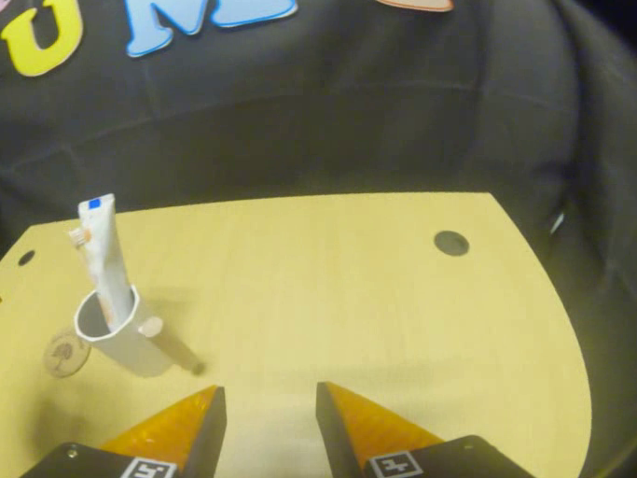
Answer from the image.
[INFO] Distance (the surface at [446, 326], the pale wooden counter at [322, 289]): 163 millimetres
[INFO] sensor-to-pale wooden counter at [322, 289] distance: 383 millimetres
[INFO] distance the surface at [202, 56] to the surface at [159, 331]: 554 millimetres
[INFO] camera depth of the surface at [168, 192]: 670 millimetres
